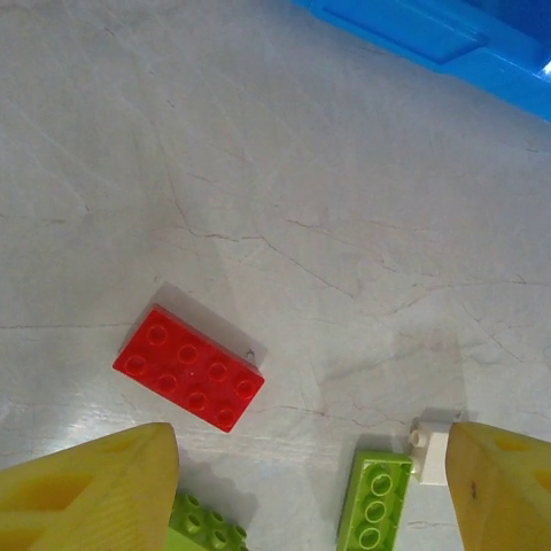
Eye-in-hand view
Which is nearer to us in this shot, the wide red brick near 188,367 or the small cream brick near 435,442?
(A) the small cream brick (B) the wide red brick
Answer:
(B) the wide red brick
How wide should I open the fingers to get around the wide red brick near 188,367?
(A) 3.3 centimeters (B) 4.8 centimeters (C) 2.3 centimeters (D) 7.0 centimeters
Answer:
(A) 3.3 centimeters
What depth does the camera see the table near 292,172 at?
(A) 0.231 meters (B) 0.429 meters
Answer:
(A) 0.231 meters
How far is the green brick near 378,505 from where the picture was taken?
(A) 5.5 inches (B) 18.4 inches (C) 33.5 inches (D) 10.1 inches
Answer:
(D) 10.1 inches
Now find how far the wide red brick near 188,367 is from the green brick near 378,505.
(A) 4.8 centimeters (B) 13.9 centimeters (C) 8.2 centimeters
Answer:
(B) 13.9 centimeters
